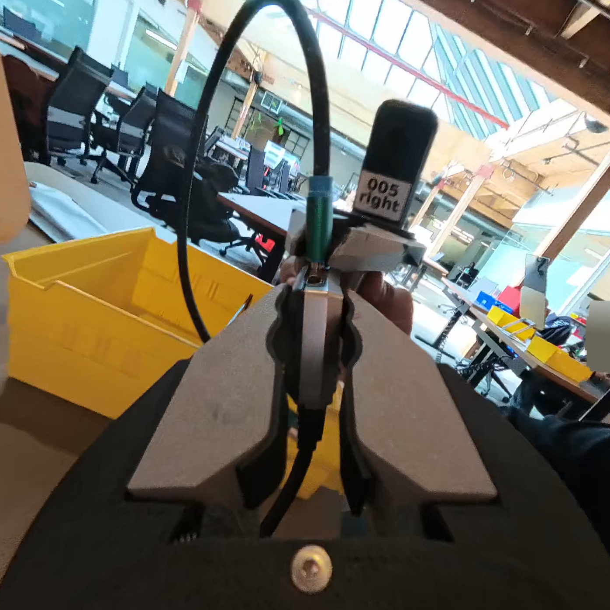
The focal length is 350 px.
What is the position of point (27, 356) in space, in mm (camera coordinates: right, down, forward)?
(-207, 40, 267)

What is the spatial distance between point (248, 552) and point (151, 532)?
0.018m

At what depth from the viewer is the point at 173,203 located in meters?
2.171

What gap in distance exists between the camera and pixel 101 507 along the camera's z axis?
0.197 feet

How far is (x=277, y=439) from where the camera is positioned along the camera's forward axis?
0.245 ft

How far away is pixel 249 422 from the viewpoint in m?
0.076

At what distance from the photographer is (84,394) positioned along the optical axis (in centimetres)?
27.8

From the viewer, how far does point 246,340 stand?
4.01 inches

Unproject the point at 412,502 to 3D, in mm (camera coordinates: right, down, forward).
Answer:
(19, 36, 61)

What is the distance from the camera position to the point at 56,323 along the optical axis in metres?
0.253

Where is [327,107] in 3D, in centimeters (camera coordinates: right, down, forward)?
(0.8, -6.6, 12.3)

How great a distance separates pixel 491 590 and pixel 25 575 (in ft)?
0.221

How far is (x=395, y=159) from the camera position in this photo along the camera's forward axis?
0.260 m

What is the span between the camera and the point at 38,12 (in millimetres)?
5182
